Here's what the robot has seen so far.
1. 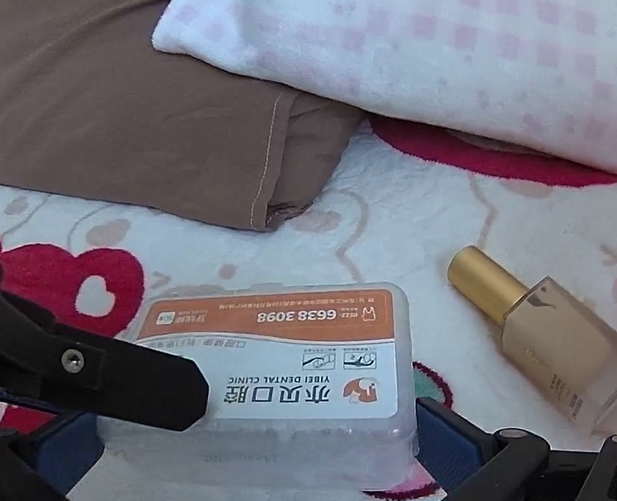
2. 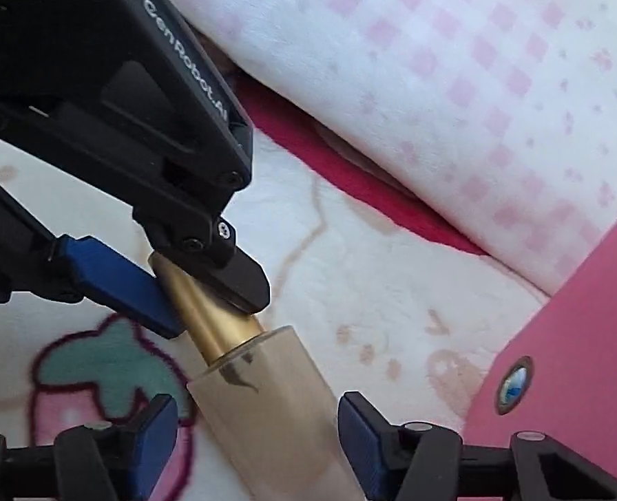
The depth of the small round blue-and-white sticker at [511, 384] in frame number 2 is 8.0 inches.
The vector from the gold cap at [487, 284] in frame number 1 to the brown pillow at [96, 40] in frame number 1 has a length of 13.8 inches.
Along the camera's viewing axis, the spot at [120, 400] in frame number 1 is 4.0 inches out.
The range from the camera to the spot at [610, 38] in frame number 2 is 11.9 inches.
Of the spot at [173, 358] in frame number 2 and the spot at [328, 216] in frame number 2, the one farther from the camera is the spot at [328, 216] in frame number 2.
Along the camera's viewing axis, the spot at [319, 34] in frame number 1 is 11.4 inches out.
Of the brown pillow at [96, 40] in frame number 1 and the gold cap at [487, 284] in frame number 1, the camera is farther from the brown pillow.
